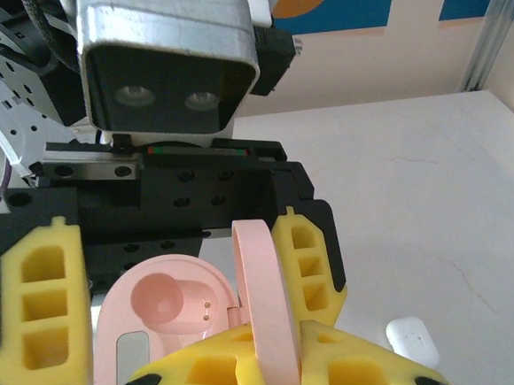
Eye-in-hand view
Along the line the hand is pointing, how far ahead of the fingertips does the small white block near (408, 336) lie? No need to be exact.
21 cm forward.
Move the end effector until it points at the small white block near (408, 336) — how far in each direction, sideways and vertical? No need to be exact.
Shift it 14 cm to the right and 22 cm down.
